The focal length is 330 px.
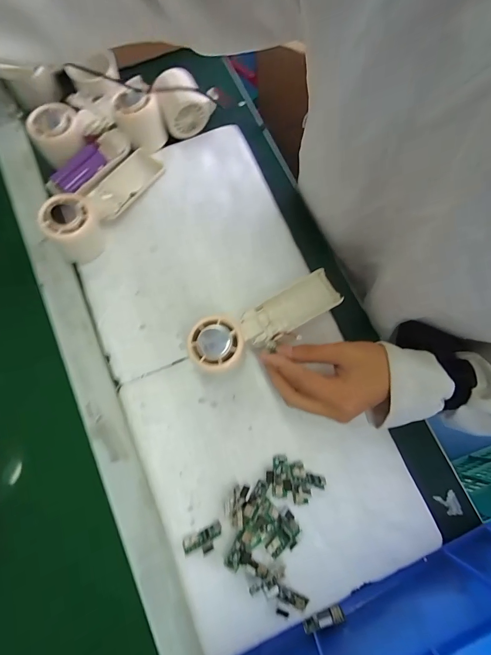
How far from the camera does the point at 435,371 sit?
30.7 centimetres

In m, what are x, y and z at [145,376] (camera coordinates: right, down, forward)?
(-0.109, 0.053, 0.365)

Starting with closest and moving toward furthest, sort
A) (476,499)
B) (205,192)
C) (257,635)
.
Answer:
(257,635)
(205,192)
(476,499)

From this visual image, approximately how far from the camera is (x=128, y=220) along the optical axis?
0.402m

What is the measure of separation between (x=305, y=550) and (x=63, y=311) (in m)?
0.367

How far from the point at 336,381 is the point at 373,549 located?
17.3 centimetres

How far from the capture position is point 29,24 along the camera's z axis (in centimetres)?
26.2

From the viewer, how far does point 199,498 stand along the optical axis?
0.337 meters

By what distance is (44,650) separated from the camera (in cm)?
49.1

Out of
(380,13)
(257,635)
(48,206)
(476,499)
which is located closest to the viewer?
(380,13)

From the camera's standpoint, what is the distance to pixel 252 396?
1.198 feet

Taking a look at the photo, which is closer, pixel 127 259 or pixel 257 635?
pixel 257 635

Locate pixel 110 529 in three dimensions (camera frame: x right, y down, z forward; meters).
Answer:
(-0.263, 0.393, 0.651)

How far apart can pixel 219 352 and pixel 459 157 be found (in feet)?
0.766

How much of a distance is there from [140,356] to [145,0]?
12.37 inches

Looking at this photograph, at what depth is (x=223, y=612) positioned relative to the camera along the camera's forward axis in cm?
30.7

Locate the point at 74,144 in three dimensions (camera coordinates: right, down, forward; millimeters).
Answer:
(-205, -219, 401)

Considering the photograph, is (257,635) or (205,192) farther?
(205,192)

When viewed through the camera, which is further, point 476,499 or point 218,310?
point 476,499

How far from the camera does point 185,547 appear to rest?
1.047ft

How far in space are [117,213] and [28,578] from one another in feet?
1.995

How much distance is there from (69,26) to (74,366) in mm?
311

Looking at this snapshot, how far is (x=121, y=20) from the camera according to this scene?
279 mm
